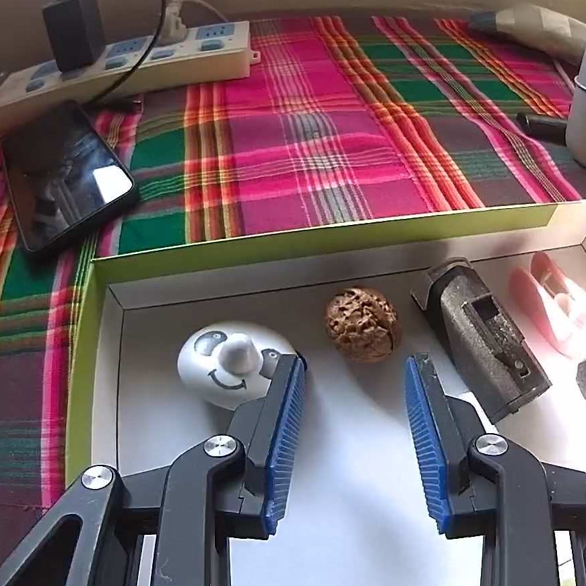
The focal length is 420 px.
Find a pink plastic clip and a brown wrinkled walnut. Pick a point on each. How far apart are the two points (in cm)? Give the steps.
Pink plastic clip: at (549, 308), depth ≈ 16.3 cm
Brown wrinkled walnut: at (362, 323), depth ≈ 14.5 cm
Gap in the image plane ≈ 8.1 cm
Depth gap = 16.3 − 14.5 = 1.8 cm
Straight-line distance = √(gap in the image plane² + depth gap²) = √(8.1² + 1.8²) = 8.3 cm
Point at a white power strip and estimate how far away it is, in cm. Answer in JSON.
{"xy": [116, 68], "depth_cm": 26.7}
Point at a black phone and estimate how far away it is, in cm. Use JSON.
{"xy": [68, 177], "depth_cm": 20.6}
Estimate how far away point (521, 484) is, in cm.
6.5
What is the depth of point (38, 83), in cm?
26.0
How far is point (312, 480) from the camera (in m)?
0.130
